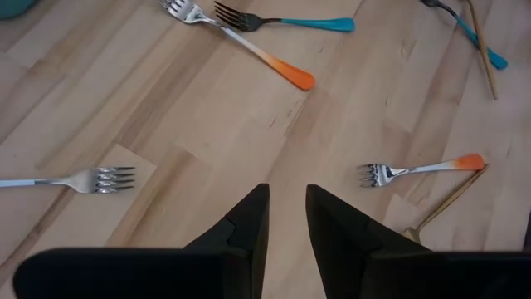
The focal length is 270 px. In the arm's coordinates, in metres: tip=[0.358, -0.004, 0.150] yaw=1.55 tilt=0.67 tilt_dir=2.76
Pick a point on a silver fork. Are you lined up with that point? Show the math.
Silver fork: at (378, 174)
Where the gripper would land, going straight down: (233, 215)
Gap right in the picture ~ 0.161 m
Gap up in the picture ~ 0.047 m
Picture right, in the arm's axes = (cos(yaw), sin(yaw)) = (cos(1.55), sin(1.55)) = (0.021, 1.000)
Picture up, in the arm's axes = (-sin(yaw), cos(yaw)) = (-1.000, 0.021)
Move = gap right * picture right + gap up * picture up = 0.161 * (0.021, 1.000) + 0.047 * (-1.000, 0.021) = (-0.044, 0.162) m
New position = tip + move = (0.358, -0.004) + (-0.044, 0.162) = (0.314, 0.158) m
Length of the move = sqrt((-0.044)**2 + 0.162**2) = 0.168 m
Lined up (within 0.02 m)? 0.168 >= 0.02, so no
